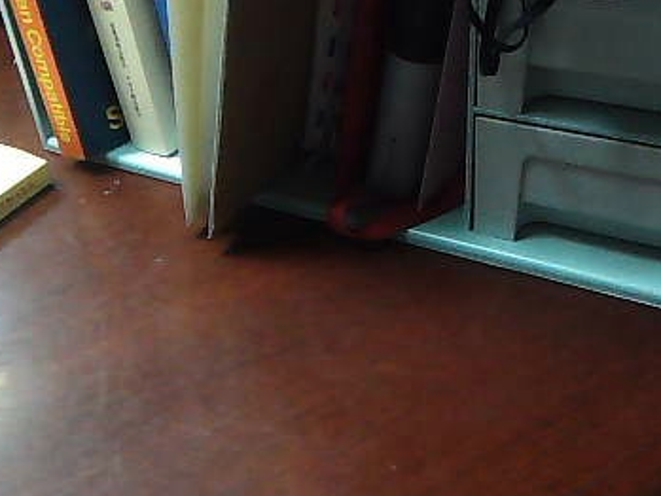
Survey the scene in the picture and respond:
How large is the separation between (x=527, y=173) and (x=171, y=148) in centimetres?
19.1

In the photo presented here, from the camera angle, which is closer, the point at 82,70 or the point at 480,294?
the point at 480,294

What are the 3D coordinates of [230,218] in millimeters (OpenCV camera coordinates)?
(-46, -14, 397)

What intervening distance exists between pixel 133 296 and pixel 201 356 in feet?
0.17

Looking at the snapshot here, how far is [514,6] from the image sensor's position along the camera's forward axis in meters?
0.30

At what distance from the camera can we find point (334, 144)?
40.0 centimetres

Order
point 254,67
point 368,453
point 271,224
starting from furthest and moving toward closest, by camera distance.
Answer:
1. point 271,224
2. point 254,67
3. point 368,453

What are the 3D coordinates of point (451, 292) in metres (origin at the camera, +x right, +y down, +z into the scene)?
(0.050, 0.018, 0.357)

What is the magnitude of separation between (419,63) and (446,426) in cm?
14.7

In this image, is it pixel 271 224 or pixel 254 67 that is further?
pixel 271 224

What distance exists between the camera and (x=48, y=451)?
0.31 meters

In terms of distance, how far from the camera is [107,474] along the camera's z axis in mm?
297

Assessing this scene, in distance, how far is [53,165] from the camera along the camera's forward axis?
45.8 cm

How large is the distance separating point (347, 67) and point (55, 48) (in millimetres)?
145

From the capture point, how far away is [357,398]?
12.36 inches

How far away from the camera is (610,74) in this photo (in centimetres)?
30.9

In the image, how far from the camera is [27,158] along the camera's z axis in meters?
0.44

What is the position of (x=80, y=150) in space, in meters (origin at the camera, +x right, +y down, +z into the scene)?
(-0.128, -0.050, 0.443)

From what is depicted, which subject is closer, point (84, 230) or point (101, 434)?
point (101, 434)

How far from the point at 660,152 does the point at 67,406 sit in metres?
0.24

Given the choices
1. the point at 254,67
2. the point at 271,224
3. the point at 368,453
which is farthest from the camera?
the point at 271,224

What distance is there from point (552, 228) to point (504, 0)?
108mm

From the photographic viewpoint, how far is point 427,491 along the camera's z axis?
0.920 ft
